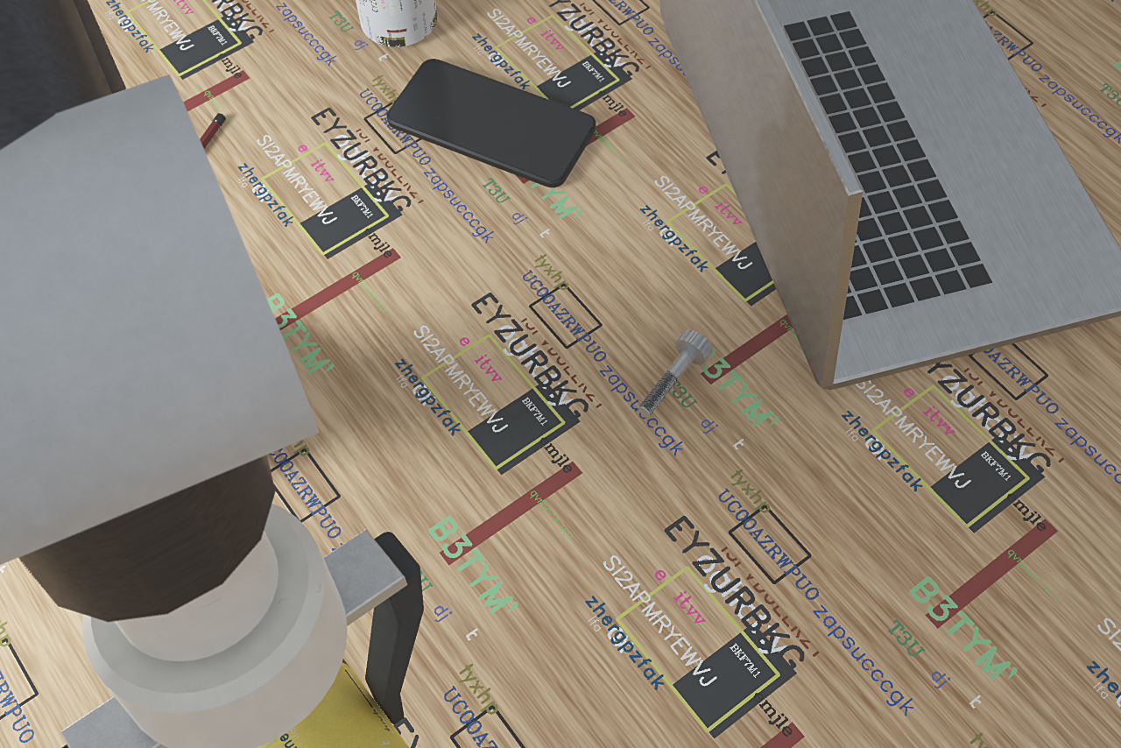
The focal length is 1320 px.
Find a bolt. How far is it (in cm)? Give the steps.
Pixel: (688, 354)
Opposite edges: (642, 414), (702, 335)
Apparent size = sqrt((702 - 642)^2 + (414 - 335)^2) = 99 px
Physical size: about 6.7 cm
Depth = focal length * physical size / apparent size = 1320 * 6.7 / 99 = 89.3 cm
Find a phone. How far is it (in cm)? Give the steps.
Pixel: (492, 123)
Opposite edges: (403, 88), (580, 155)
Apparent size = sqrt((580 - 403)^2 + (155 - 88)^2) = 189 px
Physical size: about 14.8 cm
Depth = focal length * physical size / apparent size = 1320 * 14.8 / 189 = 103.4 cm
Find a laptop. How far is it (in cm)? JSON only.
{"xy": [924, 164], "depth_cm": 95.5}
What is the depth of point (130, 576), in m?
0.309
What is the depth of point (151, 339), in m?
0.255
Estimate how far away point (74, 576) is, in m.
0.306
